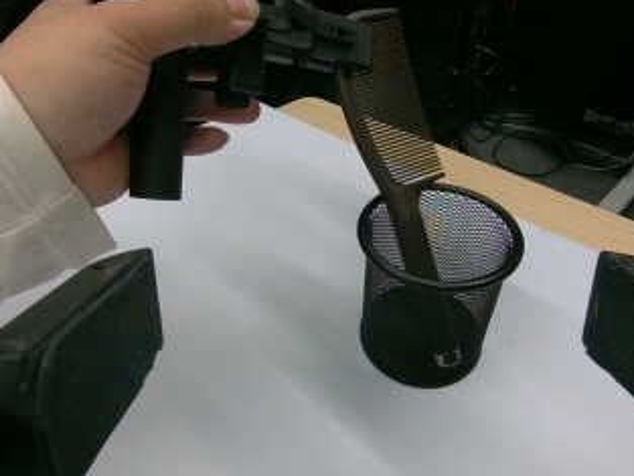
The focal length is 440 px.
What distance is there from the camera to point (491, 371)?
0.923ft

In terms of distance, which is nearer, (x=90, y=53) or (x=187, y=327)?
(x=90, y=53)

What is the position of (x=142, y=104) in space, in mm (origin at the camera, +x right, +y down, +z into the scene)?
(-79, -61, 202)

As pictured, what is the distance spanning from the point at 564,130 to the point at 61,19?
1.713 meters

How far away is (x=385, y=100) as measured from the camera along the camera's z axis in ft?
0.850

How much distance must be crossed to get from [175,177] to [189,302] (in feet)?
0.497

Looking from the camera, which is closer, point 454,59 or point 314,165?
point 314,165

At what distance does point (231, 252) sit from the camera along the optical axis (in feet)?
1.243

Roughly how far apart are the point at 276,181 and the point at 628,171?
1.595 meters

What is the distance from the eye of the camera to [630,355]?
73 mm

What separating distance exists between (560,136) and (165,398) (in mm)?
1690

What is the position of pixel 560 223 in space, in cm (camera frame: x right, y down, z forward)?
(23.8, -1.4, 42.1)

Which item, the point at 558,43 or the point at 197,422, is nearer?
the point at 197,422

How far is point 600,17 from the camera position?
4.165 ft

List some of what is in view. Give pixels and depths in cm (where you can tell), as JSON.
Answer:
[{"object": "brown comb", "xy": [391, 90], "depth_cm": 26.2}, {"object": "black mesh cup", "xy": [436, 288]}]

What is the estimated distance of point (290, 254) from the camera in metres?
0.374

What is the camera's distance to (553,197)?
1.487ft

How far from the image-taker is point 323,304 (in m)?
0.331
